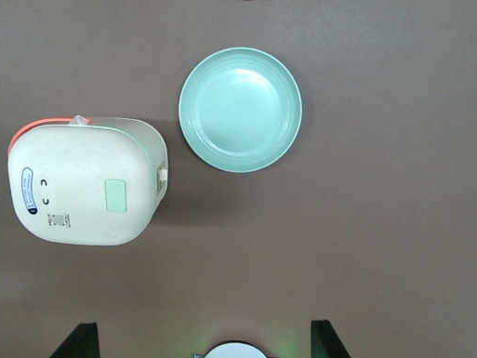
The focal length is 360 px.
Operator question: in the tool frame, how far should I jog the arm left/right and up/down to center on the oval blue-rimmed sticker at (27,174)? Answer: left: 25.2 cm; up: 4.0 cm
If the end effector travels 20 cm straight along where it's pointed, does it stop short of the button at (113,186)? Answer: yes
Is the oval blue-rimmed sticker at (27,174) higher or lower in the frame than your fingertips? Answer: higher
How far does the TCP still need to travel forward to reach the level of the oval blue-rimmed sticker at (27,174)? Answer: 30.6 cm
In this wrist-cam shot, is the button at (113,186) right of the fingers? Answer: no
